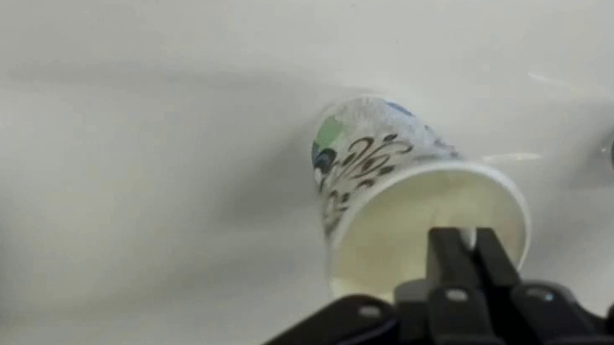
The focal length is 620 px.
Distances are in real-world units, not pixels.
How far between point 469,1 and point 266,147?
0.446 feet

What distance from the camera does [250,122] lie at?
1.084 feet

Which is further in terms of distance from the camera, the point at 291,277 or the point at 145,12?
the point at 291,277

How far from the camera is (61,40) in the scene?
291mm

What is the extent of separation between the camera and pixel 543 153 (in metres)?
0.394

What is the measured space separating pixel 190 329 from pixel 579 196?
274mm

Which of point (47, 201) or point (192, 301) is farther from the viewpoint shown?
point (192, 301)

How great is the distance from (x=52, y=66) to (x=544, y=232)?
0.322m

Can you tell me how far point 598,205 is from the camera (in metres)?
0.425

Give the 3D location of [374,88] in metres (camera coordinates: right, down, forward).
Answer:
(0.037, -0.046, 0.343)

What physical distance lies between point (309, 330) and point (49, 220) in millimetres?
247

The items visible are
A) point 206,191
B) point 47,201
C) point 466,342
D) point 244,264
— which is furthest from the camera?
point 244,264

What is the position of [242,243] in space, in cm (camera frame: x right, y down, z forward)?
(-3.7, 4.2, 35.8)

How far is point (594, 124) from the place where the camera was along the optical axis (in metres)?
0.396

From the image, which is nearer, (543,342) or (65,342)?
(543,342)

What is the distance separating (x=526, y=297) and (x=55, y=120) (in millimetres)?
249

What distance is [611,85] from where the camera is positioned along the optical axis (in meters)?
0.387

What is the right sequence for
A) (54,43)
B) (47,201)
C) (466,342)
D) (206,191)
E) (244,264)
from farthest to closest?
(244,264) > (206,191) > (47,201) > (54,43) > (466,342)

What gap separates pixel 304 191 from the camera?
35.5 centimetres

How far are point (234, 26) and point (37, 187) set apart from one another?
12.5cm

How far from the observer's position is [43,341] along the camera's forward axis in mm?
347

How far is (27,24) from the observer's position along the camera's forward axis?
0.285 metres

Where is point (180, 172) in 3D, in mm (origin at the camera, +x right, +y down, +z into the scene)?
(-66, 0, 330)
